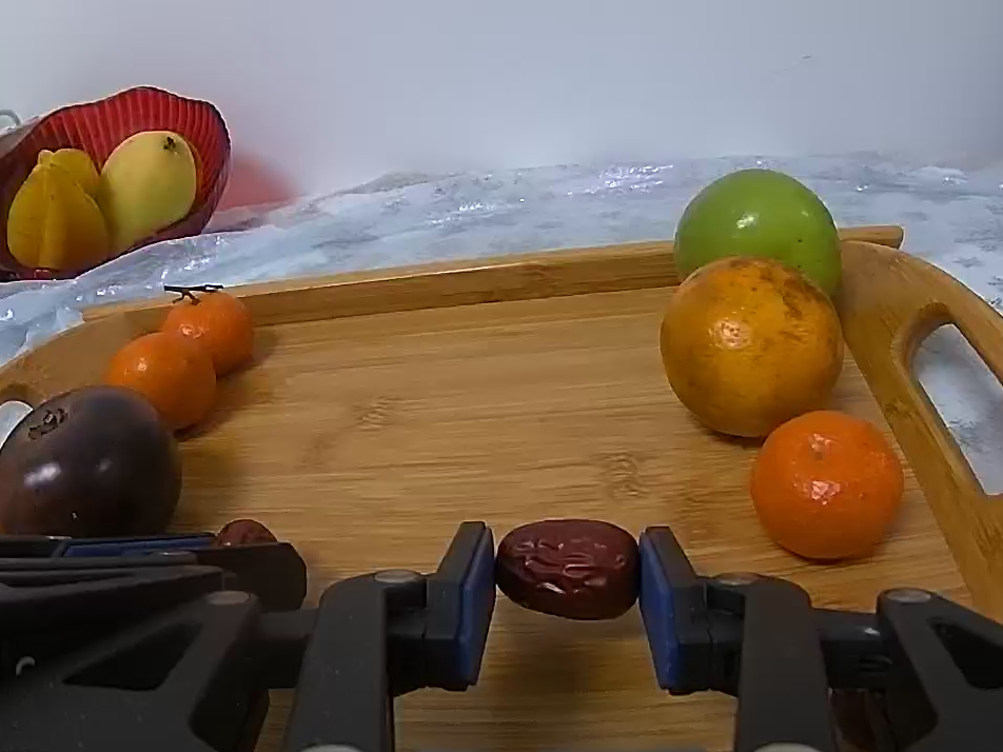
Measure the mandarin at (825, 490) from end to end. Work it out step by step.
Real size ≈ 3.5 cm
Edge pixels: (799, 556), (854, 417)
Apparent size = √((854 − 799)² + (556 − 417)²) = 149 px
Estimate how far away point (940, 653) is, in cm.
7.4
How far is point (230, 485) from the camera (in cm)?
23.3
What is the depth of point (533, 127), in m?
0.63
